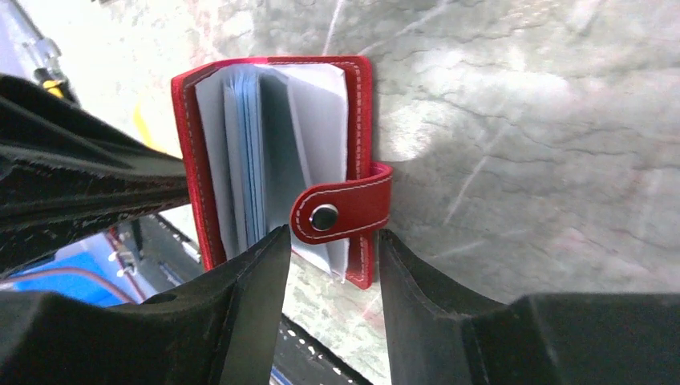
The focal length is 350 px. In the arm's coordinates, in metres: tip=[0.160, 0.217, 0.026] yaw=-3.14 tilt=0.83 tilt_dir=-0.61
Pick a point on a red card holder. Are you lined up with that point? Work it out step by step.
Red card holder: at (358, 196)
Where the gripper would land, going straight down: (332, 234)
Gap right in the image: about 0.016 m
Gap up in the image: about 0.025 m
Image right, in the arm's axes = (cos(yaw), sin(yaw)) = (cos(-3.14), sin(-3.14)) = (-1.000, -0.002)
Image up, in the arm's axes = (-sin(yaw), cos(yaw)) = (0.002, -1.000)
Move = gap right * image right + gap up * image up = 0.016 * (-1.000, -0.002) + 0.025 * (0.002, -1.000) = (-0.016, -0.025) m
New position = tip + move = (0.160, 0.217) + (-0.016, -0.025) = (0.144, 0.192) m
Length of the move = sqrt((-0.016)^2 + (-0.025)^2) = 0.030 m
Lined up (within 0.02 m)? 0.030 >= 0.02, so no
